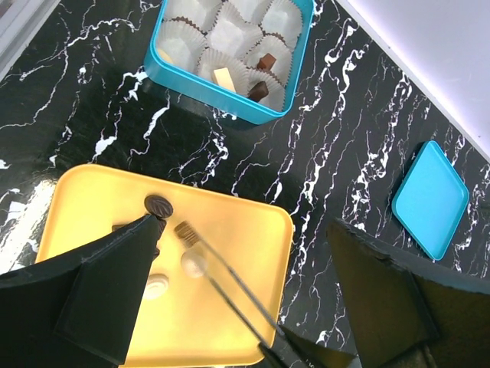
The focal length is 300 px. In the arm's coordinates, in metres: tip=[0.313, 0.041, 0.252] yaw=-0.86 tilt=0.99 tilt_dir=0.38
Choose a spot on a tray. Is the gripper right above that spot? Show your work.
Tray: pixel (186, 327)
Where the gripper would land: (158, 209)
Error right in the image ~ 0.043 m
Error up in the image ~ -0.151 m
Image right, in the arm's axes = (cos(yaw), sin(yaw)) = (cos(-0.86), sin(-0.86)) = (0.652, -0.758)
Image up, in the arm's axes = (-sin(yaw), cos(yaw)) = (0.758, 0.652)
Move = error right * image right + error up * image up = 0.043 * (0.652, -0.758) + (-0.151) * (0.758, 0.652) = (-0.086, -0.131) m
New position = tip + move = (0.313, 0.041) + (-0.086, -0.131) = (0.227, -0.090) m
Distance to move = sqrt((-0.086)**2 + (-0.131)**2) = 0.157 m
Lined up (within 0.02 m)? 0.157 >= 0.02, so no
